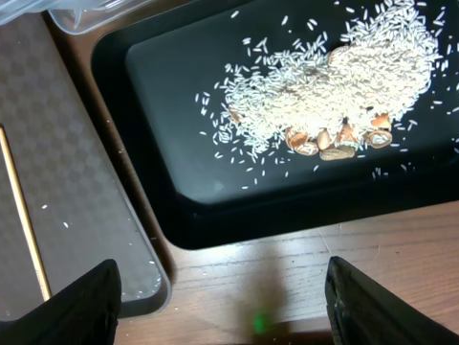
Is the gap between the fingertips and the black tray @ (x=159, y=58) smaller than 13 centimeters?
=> Nope
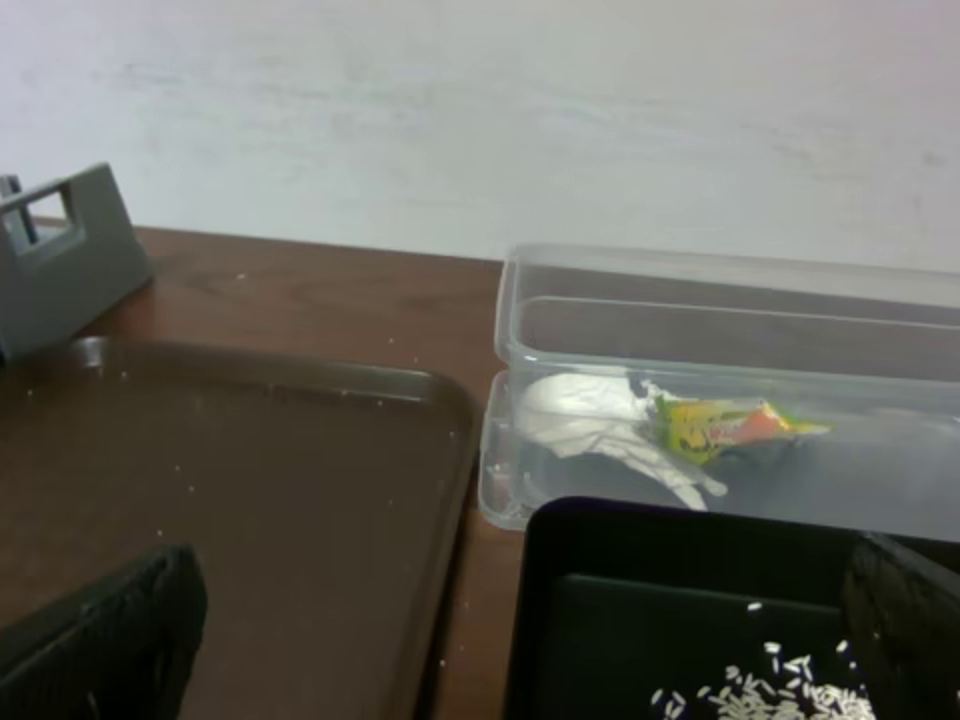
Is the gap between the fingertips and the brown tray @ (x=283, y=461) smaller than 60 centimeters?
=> Yep
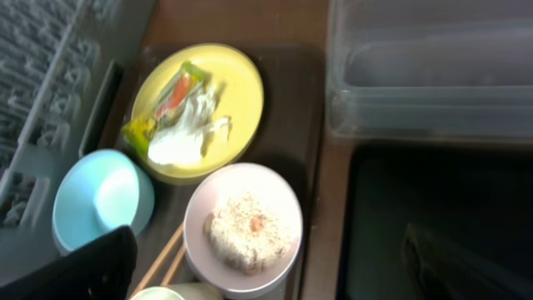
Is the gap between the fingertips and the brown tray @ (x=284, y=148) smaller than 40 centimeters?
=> Yep
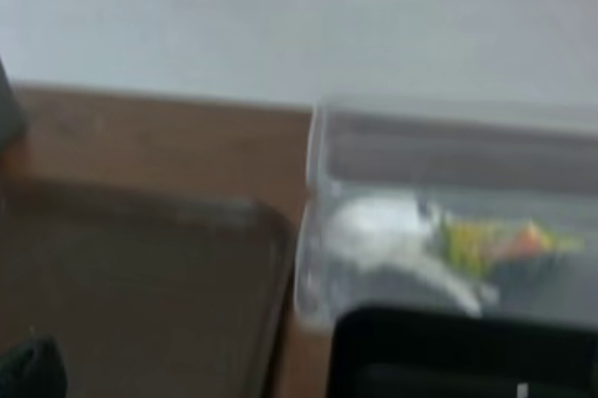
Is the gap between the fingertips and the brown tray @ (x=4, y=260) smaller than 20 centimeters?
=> Nope
